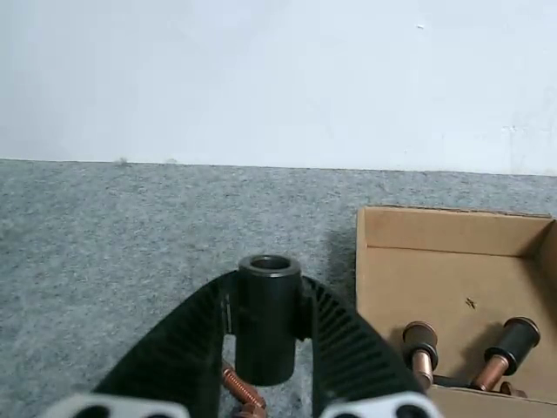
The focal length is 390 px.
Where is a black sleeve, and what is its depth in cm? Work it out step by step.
Pixel: (267, 334)
Opposite edges: (267, 254), (267, 386)
Span in the image = 386 - 254 = 132 px
True span ~ 4.1 cm
Distance from the camera = focal length * true span / span in the image = 390 * 4.1 / 132 = 12.1 cm
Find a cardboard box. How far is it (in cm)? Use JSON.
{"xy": [452, 236], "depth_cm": 31.8}
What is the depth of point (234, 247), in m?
0.338
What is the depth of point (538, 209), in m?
0.387
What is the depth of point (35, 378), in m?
0.233
